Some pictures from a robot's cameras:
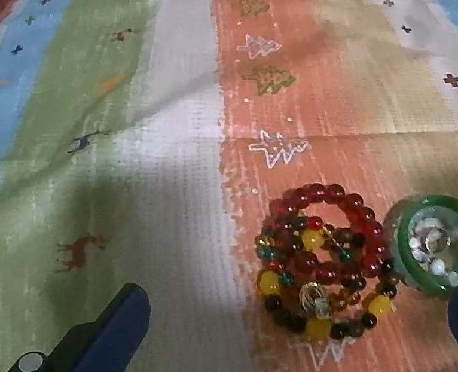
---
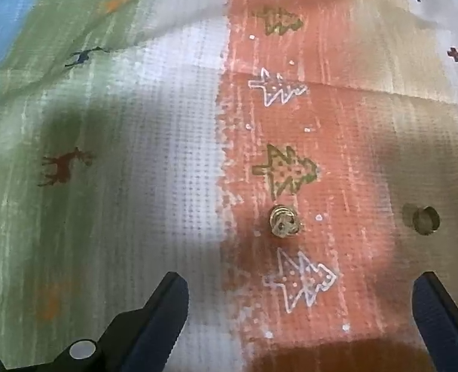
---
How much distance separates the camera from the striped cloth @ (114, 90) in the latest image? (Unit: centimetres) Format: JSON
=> {"answer_cm": 24}
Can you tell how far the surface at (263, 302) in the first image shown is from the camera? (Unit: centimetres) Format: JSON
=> {"answer_cm": 20}
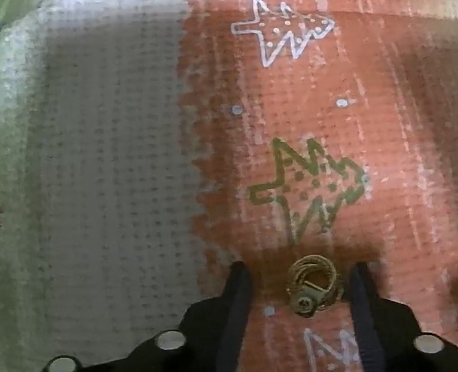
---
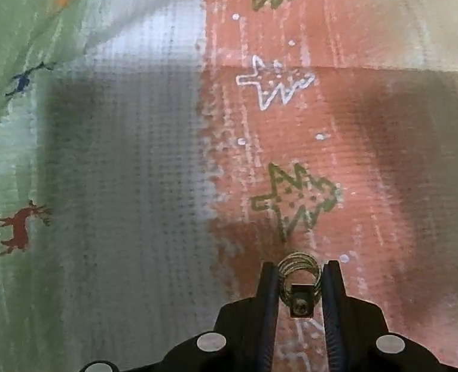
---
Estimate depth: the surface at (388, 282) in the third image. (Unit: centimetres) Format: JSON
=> {"answer_cm": 12}
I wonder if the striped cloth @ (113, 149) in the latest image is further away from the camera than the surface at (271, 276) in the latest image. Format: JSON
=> {"answer": true}
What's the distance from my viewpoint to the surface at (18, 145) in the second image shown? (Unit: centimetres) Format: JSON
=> {"answer_cm": 21}
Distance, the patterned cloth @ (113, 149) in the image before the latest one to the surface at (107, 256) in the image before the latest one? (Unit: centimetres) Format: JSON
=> {"answer_cm": 4}
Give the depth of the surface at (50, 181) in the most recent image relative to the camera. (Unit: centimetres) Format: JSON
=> {"answer_cm": 17}
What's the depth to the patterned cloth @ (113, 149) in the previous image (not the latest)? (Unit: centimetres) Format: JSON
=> {"answer_cm": 13}
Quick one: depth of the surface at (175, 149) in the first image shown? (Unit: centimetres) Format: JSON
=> {"answer_cm": 26}
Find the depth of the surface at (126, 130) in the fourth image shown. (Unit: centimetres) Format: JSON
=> {"answer_cm": 18}
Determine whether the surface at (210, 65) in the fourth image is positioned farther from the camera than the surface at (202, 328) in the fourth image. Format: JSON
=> {"answer": true}
